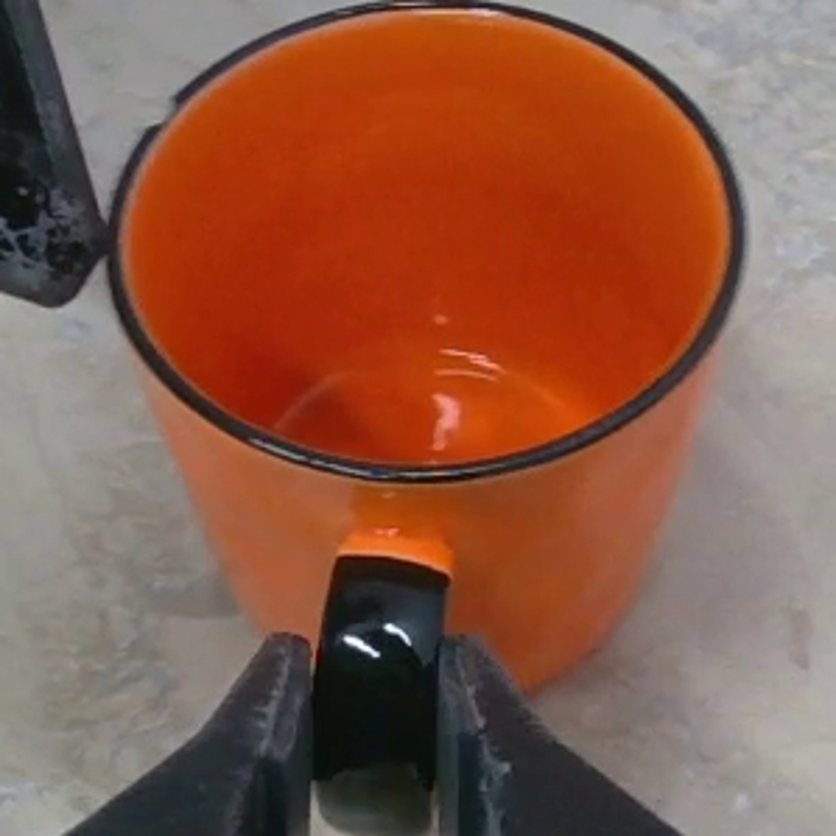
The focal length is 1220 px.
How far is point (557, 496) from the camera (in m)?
0.156
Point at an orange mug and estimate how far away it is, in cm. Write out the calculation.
Position in the image: (429, 219)
Opposite edges: (316, 17), (601, 640)
Apparent span = sqrt((601 - 316)^2 + (640 - 17)^2) = 685 px
Real span: about 11.0 cm
Distance = focal length * real span / apparent span = 1220 * 11.0 / 685 = 19.6 cm
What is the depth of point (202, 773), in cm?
9.9
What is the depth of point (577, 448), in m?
0.149
